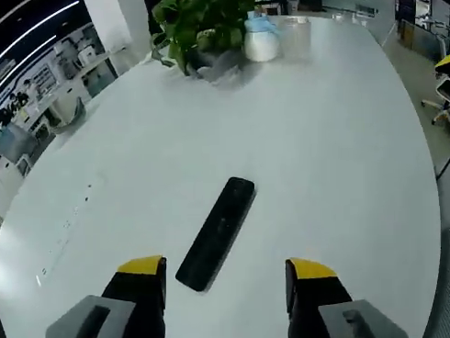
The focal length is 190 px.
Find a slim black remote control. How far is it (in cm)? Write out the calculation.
Pixel: (217, 232)
Edge pixels: (203, 225), (234, 242)
Span in pixels = sqrt((234 - 203)**2 + (242 - 225)**2) = 35 px
True span ~ 4.3 cm
Depth = focal length * true span / span in pixels = 190 * 4.3 / 35 = 23.3 cm
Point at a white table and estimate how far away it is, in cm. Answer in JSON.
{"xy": [328, 147], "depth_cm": 27.8}
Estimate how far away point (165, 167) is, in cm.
32.4
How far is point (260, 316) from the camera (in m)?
0.157
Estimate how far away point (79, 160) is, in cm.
41.8
